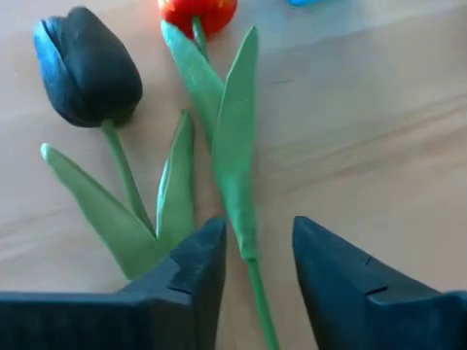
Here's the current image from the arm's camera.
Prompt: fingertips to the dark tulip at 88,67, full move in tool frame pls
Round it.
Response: Left: 6 centimetres / up: 5 centimetres / forward: 2 centimetres.

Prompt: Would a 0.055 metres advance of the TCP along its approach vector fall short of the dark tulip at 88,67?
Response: No.

